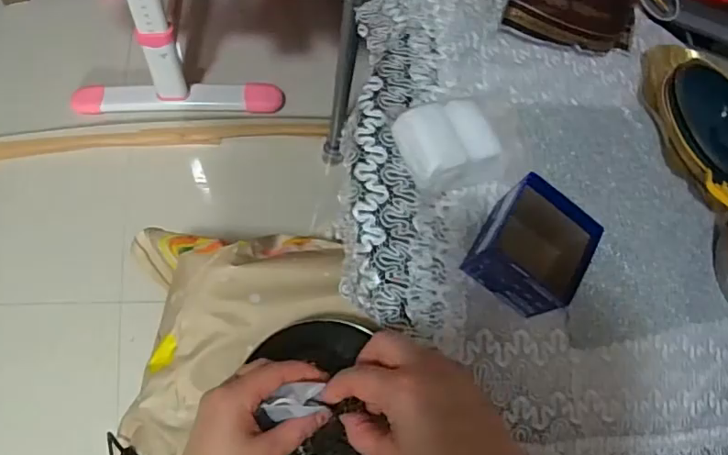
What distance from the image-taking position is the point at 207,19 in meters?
1.10

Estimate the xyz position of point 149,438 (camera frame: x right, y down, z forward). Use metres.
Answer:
(-0.187, 0.184, 0.448)

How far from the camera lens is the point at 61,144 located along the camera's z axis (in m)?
0.97

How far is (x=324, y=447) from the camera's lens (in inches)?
17.66

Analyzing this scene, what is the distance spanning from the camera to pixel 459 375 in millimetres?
305

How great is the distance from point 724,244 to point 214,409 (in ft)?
1.74

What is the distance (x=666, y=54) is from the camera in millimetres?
595

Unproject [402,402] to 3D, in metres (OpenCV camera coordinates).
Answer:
(0.022, 0.094, 0.299)

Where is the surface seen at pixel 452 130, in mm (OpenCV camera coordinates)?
(75, -82, 469)

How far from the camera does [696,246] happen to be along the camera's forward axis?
539 mm

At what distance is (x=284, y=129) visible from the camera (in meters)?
1.07

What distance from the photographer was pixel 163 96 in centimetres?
96.5

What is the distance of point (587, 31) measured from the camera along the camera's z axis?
542 millimetres
